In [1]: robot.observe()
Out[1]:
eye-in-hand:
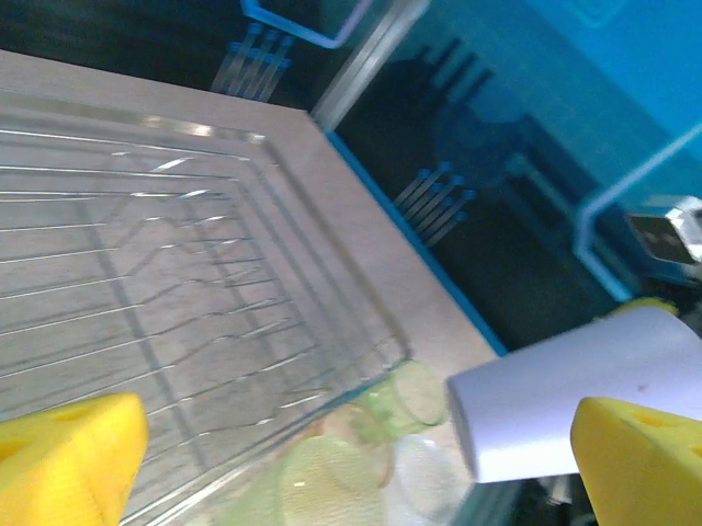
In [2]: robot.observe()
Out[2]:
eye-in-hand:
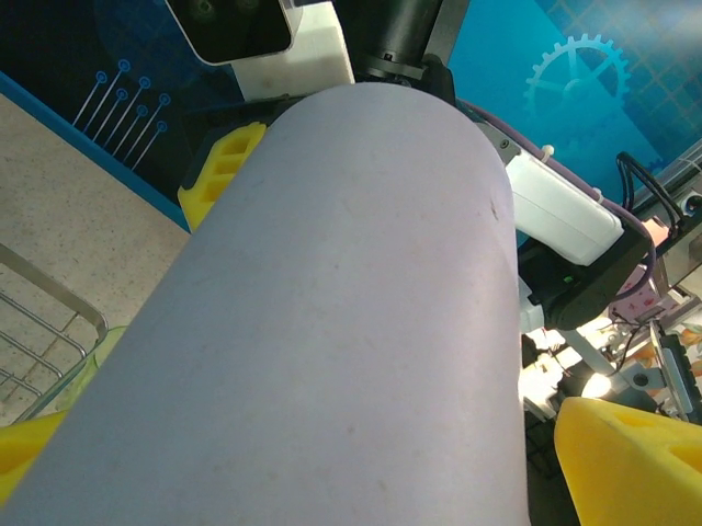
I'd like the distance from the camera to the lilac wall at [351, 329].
about 59 millimetres
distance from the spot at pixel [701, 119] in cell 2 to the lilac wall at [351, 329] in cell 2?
about 853 millimetres
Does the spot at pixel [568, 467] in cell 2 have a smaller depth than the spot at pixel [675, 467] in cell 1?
no
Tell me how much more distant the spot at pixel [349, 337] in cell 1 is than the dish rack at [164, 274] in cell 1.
about 109 millimetres
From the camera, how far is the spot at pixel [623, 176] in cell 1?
about 651 millimetres
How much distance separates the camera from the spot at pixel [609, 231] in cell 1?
about 672 millimetres
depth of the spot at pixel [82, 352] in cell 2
about 385 millimetres
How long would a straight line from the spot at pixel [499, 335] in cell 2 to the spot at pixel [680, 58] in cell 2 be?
about 787 millimetres
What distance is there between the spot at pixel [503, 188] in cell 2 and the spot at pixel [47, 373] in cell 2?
about 431 millimetres
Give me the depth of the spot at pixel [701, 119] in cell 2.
about 665 millimetres
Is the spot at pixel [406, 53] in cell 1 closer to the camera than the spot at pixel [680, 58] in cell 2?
no
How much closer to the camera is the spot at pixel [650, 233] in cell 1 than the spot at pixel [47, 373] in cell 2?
86 millimetres
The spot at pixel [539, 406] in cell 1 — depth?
about 227 millimetres
